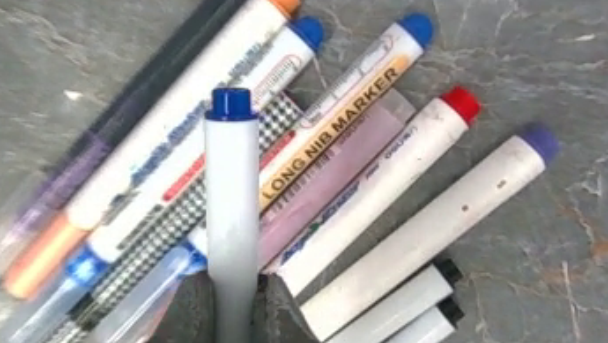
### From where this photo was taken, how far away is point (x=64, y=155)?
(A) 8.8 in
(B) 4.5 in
(A) 8.8 in

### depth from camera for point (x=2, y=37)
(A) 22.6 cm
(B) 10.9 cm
(A) 22.6 cm

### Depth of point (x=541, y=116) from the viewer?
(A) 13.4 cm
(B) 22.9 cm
(B) 22.9 cm

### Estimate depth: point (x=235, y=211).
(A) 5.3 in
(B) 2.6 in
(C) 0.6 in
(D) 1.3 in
(A) 5.3 in

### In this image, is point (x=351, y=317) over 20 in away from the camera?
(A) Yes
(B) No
(B) No

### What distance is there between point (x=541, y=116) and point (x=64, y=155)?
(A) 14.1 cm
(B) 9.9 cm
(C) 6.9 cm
(A) 14.1 cm

